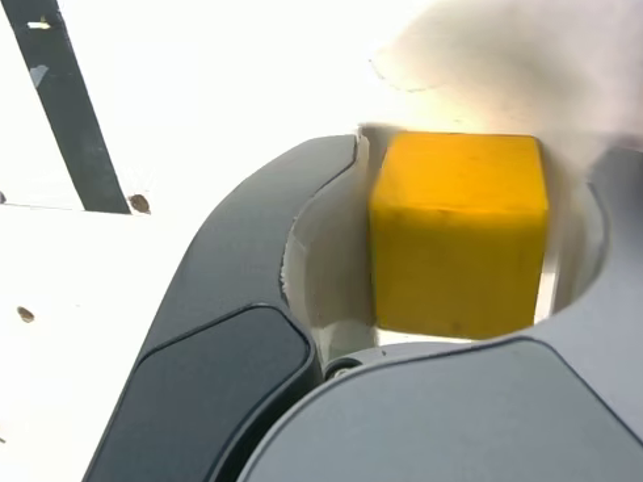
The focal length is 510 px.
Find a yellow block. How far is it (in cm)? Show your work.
Pixel: (458, 243)
Edges: (369, 232), (546, 239)
Apparent span = √((546 − 369)² + (239 − 232)²) = 177 px
Physical span ≈ 4.0 cm
Distance = focal length × physical span / apparent span = 510 × 4.0 / 177 = 11.5 cm
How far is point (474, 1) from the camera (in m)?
0.13
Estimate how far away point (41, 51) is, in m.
0.16
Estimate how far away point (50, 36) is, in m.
0.16
